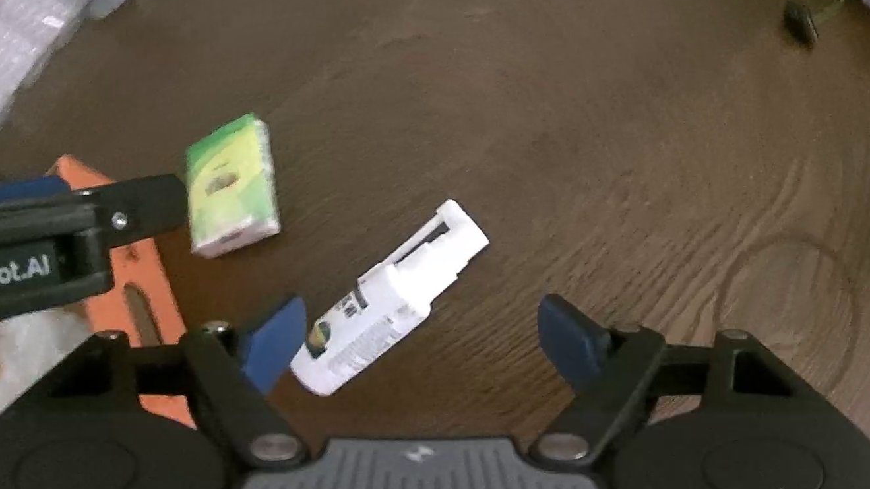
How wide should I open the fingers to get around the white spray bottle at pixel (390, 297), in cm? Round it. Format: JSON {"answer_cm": 3}
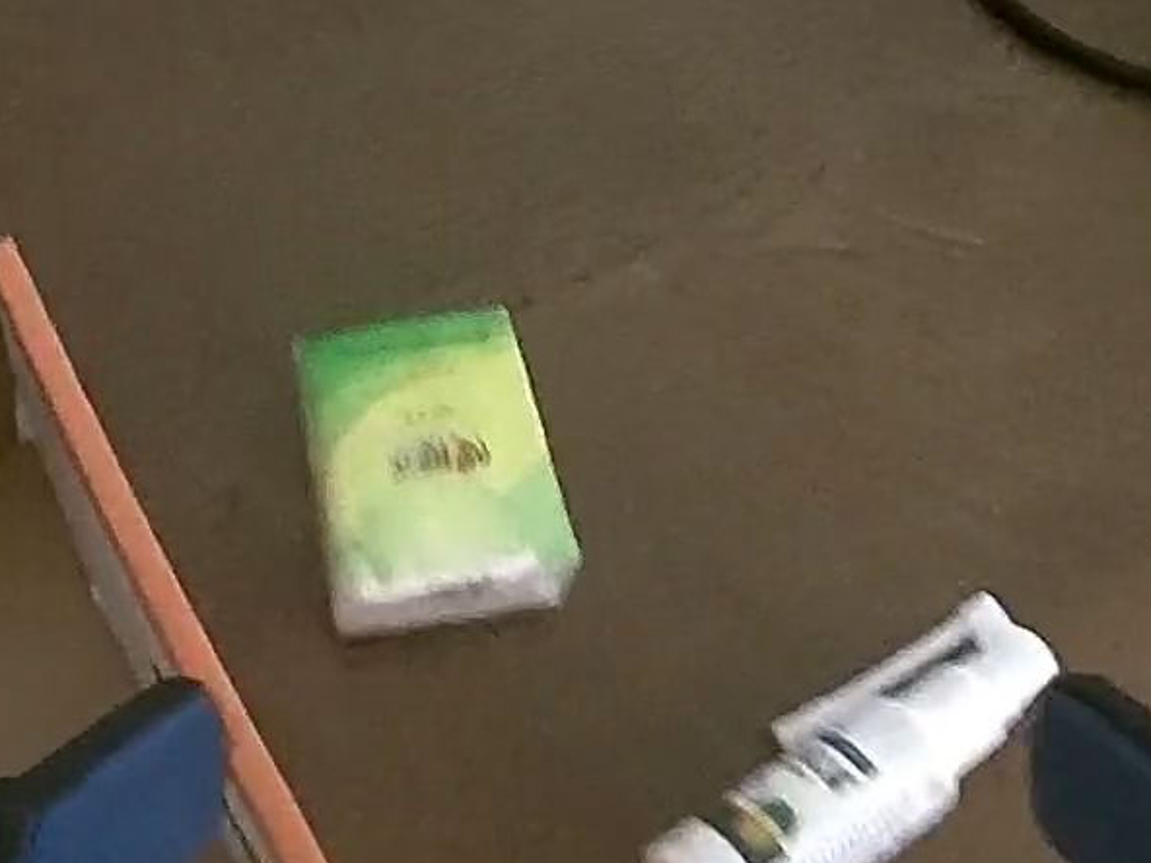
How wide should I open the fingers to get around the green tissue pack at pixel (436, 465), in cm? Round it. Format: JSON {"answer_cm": 5}
